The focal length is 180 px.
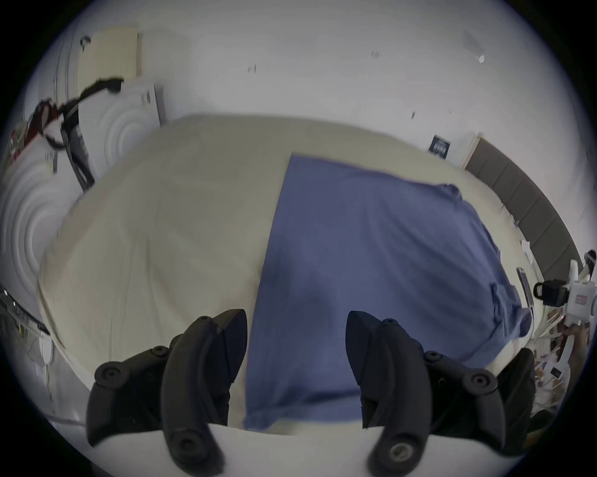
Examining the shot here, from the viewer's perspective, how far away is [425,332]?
181 mm

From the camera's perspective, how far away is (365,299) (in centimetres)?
20.9

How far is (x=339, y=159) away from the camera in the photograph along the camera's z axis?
1.484ft

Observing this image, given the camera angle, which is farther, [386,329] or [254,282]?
[254,282]

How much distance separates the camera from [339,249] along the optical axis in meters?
0.25

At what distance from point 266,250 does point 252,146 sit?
1.195ft

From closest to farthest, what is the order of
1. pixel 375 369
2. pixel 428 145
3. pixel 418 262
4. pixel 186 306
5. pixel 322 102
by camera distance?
pixel 375 369 → pixel 186 306 → pixel 418 262 → pixel 322 102 → pixel 428 145

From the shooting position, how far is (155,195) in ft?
0.93

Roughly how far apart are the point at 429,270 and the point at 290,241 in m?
0.24

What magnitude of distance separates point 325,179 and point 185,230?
0.965 feet

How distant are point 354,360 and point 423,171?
28.04 inches

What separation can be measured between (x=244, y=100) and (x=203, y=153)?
68.4cm

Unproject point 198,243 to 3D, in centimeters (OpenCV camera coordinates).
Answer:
(-14.5, 0.7, 22.9)

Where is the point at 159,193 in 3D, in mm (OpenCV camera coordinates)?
(-295, -96, 288)

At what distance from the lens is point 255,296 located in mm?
195

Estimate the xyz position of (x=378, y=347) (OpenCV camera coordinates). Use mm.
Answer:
(39, 53, 70)

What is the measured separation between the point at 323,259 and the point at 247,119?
78.2 cm

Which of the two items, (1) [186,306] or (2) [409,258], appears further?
(2) [409,258]

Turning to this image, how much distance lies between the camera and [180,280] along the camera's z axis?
0.627 ft

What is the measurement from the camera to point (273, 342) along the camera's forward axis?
167 mm

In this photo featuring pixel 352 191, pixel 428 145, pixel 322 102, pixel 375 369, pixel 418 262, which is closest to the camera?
pixel 375 369

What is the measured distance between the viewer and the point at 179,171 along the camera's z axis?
1.125ft

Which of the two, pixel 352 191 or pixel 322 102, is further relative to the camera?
pixel 322 102
